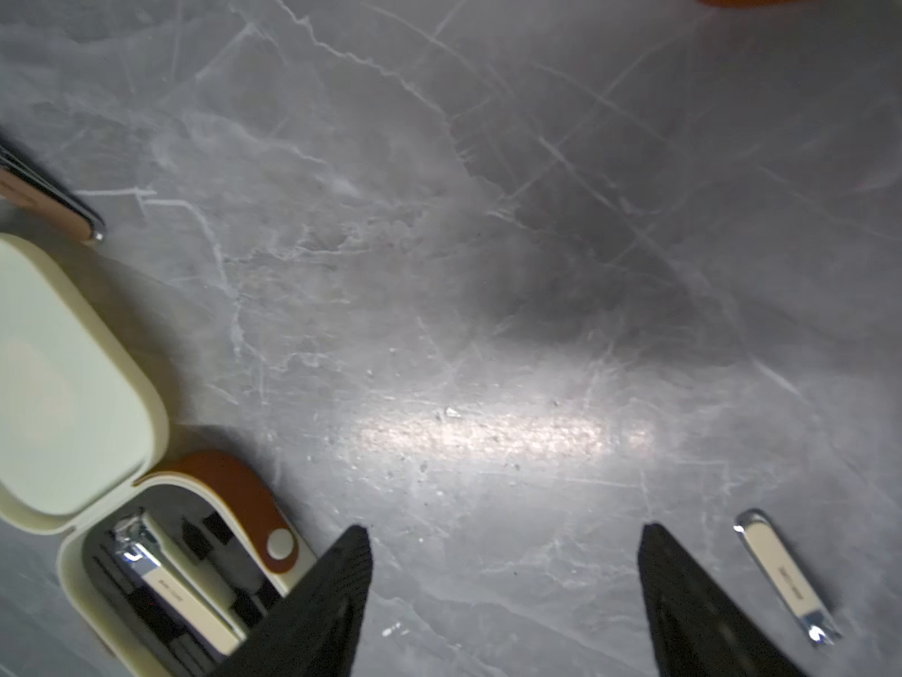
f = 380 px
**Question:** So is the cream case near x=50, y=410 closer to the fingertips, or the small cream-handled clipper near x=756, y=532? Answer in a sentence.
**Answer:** Between the cream case near x=50, y=410 and the small cream-handled clipper near x=756, y=532, the end effector is closest to the small cream-handled clipper.

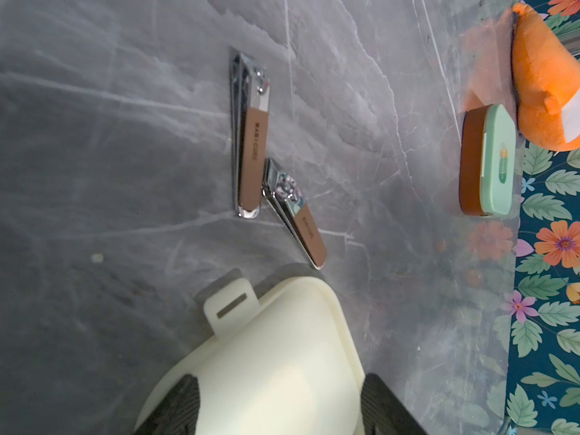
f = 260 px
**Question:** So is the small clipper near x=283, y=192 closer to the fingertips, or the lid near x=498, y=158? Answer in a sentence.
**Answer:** Between the small clipper near x=283, y=192 and the lid near x=498, y=158, the end effector is closest to the small clipper.

